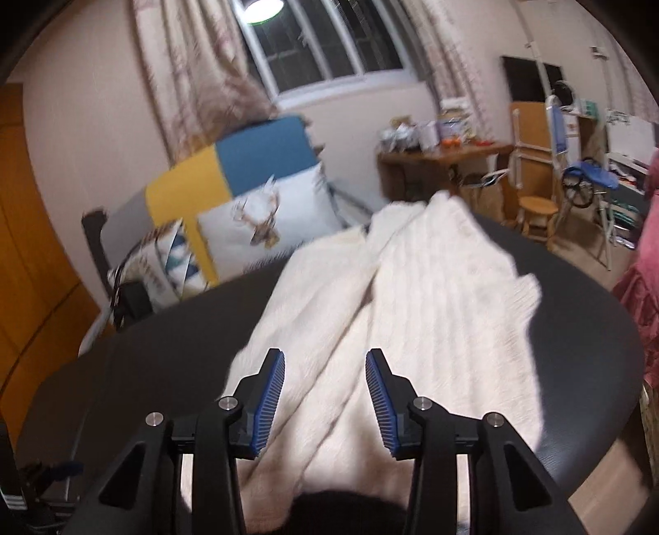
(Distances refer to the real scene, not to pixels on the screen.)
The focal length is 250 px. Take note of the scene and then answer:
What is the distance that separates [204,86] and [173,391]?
3.767 feet

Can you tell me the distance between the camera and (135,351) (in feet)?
1.40

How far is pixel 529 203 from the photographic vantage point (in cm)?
97.9

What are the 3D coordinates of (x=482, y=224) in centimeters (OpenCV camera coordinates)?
(28.0, -11.2, 37.7)

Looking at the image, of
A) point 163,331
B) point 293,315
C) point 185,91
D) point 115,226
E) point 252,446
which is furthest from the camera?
point 115,226

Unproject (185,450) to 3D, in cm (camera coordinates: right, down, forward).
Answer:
(-4.7, 5.5, 6.3)

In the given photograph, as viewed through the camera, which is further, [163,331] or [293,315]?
[163,331]

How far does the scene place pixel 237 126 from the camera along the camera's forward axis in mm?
906

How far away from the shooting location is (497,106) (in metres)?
1.16

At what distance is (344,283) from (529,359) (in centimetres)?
18.9

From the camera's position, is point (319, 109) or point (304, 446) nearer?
point (304, 446)

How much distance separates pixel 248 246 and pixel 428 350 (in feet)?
2.63

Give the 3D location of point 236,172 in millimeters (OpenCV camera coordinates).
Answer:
(-365, -477, 925)

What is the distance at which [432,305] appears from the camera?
0.24 m

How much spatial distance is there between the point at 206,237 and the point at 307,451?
0.94m

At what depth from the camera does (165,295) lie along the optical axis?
0.90 metres

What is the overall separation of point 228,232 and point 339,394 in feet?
2.74

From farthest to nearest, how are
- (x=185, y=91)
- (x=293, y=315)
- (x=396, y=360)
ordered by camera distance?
(x=185, y=91)
(x=293, y=315)
(x=396, y=360)

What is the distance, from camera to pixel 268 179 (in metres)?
0.95

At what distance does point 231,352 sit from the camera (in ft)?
1.06

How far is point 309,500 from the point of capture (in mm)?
144

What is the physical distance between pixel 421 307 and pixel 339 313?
3.32 inches

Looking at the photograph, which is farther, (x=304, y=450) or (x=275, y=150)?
(x=275, y=150)
